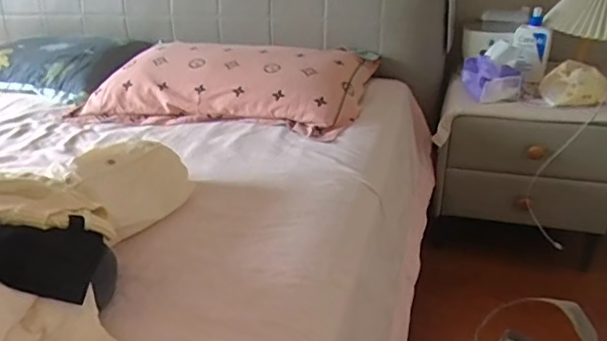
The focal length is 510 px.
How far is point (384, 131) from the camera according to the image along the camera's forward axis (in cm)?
117.5

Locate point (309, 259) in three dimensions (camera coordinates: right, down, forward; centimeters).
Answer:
(0.8, 12.8, 73.0)

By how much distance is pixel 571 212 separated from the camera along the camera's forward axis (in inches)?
48.72

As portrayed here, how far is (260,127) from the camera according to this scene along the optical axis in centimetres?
111.6

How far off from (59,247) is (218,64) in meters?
0.742

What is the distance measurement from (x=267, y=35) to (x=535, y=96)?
2.353ft

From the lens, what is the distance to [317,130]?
108.2 cm

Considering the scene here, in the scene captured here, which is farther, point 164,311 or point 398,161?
point 398,161

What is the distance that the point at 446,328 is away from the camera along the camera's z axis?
118.5cm

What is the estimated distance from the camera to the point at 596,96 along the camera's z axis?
113.0 centimetres

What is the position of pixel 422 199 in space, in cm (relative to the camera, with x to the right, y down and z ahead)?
(28.2, 6.8, 120.8)

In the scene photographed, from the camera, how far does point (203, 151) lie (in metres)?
1.067

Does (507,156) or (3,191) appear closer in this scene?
(3,191)

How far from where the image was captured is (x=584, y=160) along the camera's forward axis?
1165 millimetres

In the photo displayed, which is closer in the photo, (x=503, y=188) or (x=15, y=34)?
(x=503, y=188)

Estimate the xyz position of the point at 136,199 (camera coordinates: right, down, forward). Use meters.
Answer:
(-0.265, 0.046, 0.803)

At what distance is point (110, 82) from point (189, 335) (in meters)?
0.835

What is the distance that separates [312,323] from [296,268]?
0.093 m

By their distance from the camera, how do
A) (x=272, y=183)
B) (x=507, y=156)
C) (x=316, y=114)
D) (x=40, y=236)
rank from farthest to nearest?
(x=507, y=156) → (x=316, y=114) → (x=272, y=183) → (x=40, y=236)

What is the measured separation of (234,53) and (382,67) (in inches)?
15.34

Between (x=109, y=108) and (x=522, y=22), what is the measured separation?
1019 mm

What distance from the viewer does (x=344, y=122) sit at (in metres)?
1.138

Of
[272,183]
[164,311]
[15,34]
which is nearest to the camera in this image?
[164,311]
